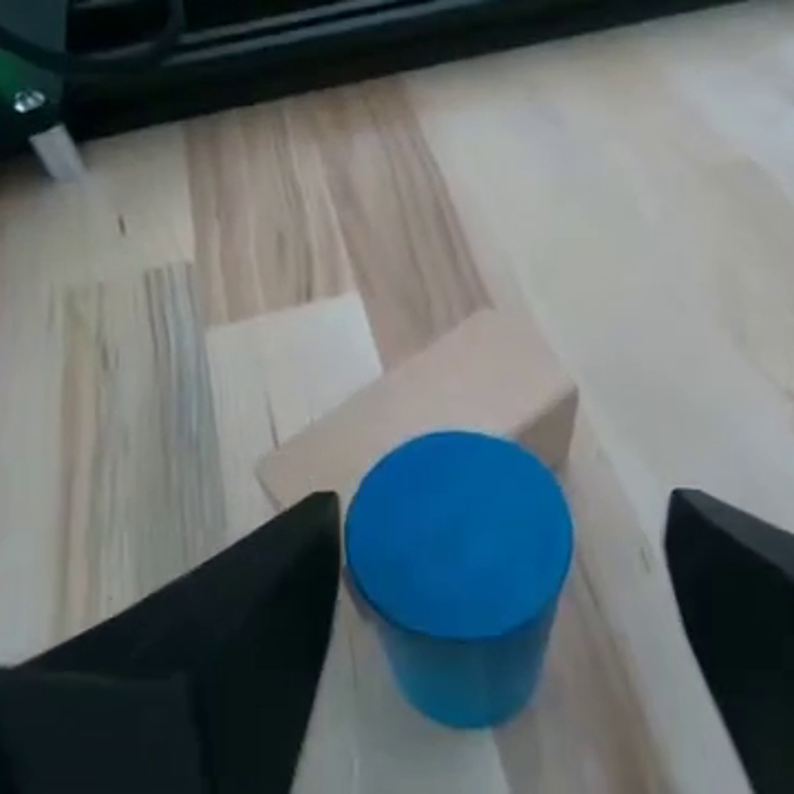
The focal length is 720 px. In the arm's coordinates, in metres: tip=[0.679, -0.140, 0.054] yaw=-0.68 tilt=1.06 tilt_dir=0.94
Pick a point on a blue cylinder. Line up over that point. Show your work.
Blue cylinder: pixel (455, 567)
Going straight down, the gripper lands at: (510, 521)
Error right in the picture ~ -0.007 m
Error up in the picture ~ -0.016 m
Picture right, in the arm's axes = (cos(yaw), sin(yaw)) = (cos(-0.68), sin(-0.68)) = (0.778, -0.629)
Picture up, in the arm's axes = (-sin(yaw), cos(yaw)) = (0.629, 0.778)
Move = error right * picture right + error up * picture up = -0.007 * (0.778, -0.629) + (-0.016) * (0.629, 0.778) = (-0.016, -0.008) m
Target = tip + move = (0.679, -0.140) + (-0.016, -0.008) = (0.663, -0.148) m
Length of the move = sqrt((-0.016)**2 + (-0.008)**2) = 0.018 m
Already lined up (within 0.02 m)? 0.018 < 0.02, so yes
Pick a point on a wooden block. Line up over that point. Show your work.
Wooden block: pixel (442, 398)
Going straight down, the gripper lands at: (510, 521)
Error right in the picture ~ -0.012 m
Error up in the picture ~ 0.035 m
Picture right, in the arm's axes = (cos(yaw), sin(yaw)) = (cos(-0.68), sin(-0.68)) = (0.778, -0.629)
Picture up, in the arm's axes = (-sin(yaw), cos(yaw)) = (0.629, 0.778)
Move = error right * picture right + error up * picture up = -0.012 * (0.778, -0.629) + 0.035 * (0.629, 0.778) = (0.013, 0.035) m
Target = tip + move = (0.679, -0.140) + (0.013, 0.035) = (0.692, -0.105) m
Length of the move = sqrt(0.013**2 + 0.035**2) = 0.037 m
Already lined up (within 0.02 m)? 0.037 >= 0.02, so no
